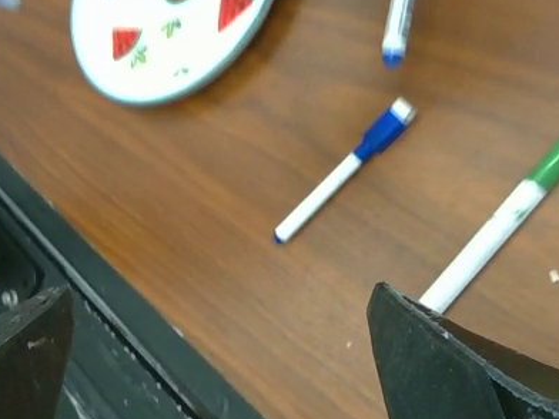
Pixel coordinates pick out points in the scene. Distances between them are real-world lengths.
### If I drew a straight line from point 467,99 to point 123,327, how long would it be?
Point 467,99 and point 123,327 sit about 28.1 centimetres from each other.

### Measured from the camera, is point 123,327 farther than point 427,154?
yes

### Need to know how much deeper point 291,71 is than point 441,140.
Compared with point 441,140, point 291,71 is farther from the lens by 5.5 centimetres.

### How long would a straight line from point 432,64 to point 22,294 be?
The estimated distance from point 22,294 to point 432,64 is 36.4 centimetres.

### Which is farther away in this picture, point 467,99 or point 22,294?
Of point 467,99 and point 22,294, the one farther from the camera is point 22,294.

